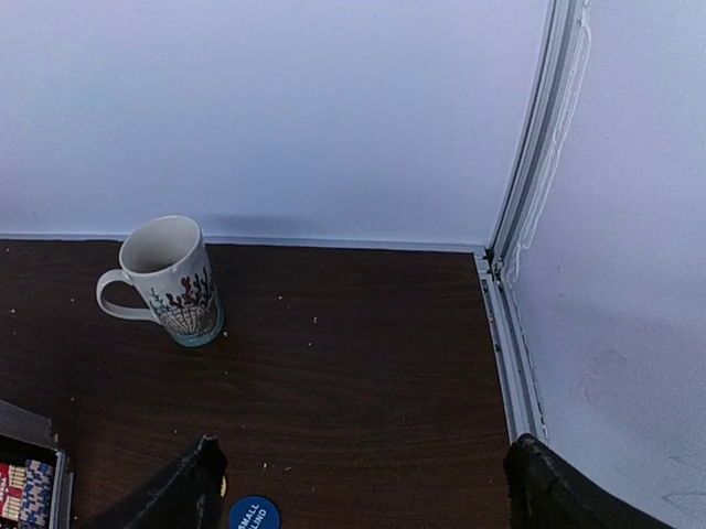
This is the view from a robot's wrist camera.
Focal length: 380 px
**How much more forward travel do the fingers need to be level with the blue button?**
About 0.106 m, forward only.

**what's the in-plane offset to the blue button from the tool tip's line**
Shift 0.099 m left and 0.241 m down.

